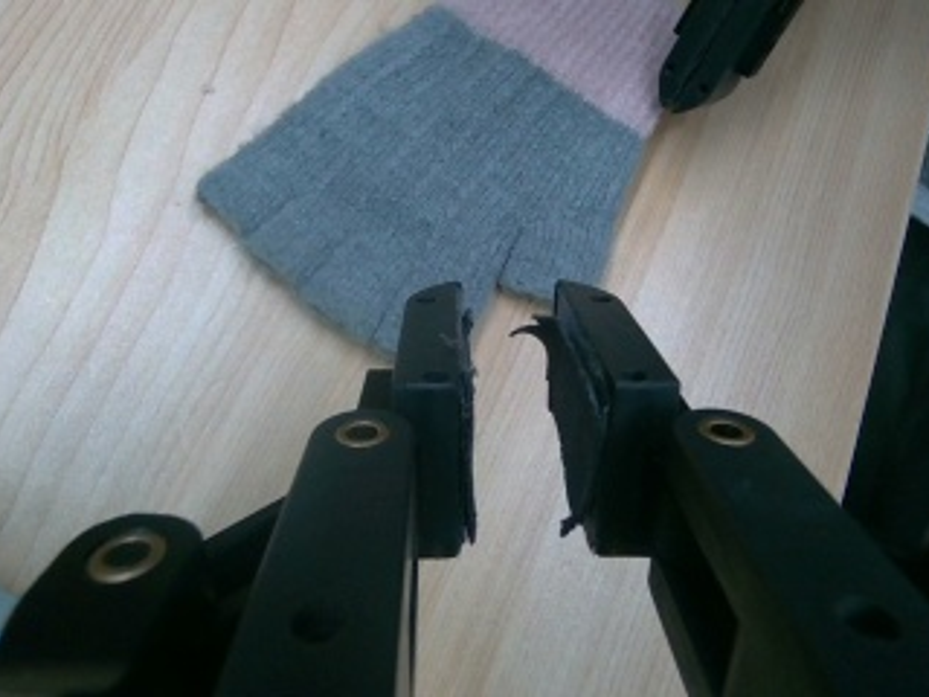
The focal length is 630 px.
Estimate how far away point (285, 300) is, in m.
0.18
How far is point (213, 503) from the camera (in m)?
0.17
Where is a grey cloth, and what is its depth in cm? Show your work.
Position in the image: (439, 172)
Edges: (341, 70), (520, 291)
Size in pixels = √((520 - 341)² + (291 - 70)²) = 284 px
True size ≈ 9.4 cm
Depth = focal length × true size / size in pixels = 630 × 9.4 / 284 = 20.9 cm
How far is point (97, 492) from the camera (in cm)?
16.2
